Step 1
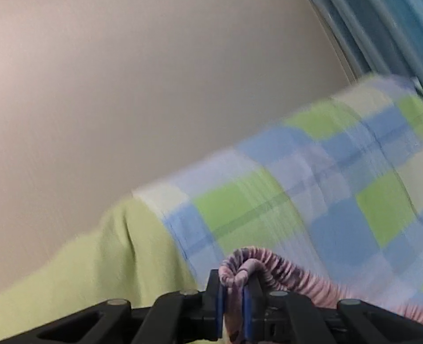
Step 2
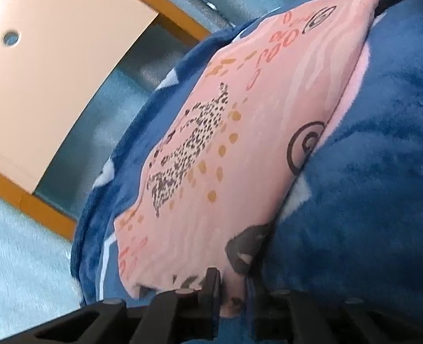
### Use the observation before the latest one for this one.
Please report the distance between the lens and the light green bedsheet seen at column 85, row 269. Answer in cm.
About 55.5 centimetres.

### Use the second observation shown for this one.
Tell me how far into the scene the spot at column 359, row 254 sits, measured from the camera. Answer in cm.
That's 13.5 centimetres.

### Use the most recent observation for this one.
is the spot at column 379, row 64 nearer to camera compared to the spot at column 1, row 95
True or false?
True

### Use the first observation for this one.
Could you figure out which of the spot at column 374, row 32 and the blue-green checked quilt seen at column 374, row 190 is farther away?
Looks like the spot at column 374, row 32.

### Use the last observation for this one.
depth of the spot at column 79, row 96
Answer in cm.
Somewhere near 48.6 centimetres.

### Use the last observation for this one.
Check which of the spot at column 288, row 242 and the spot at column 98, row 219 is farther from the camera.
The spot at column 98, row 219, by depth.

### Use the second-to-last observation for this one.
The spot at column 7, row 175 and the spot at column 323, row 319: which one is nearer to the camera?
The spot at column 323, row 319 is nearer the lens.

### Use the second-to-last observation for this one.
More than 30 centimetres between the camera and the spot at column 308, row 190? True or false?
True

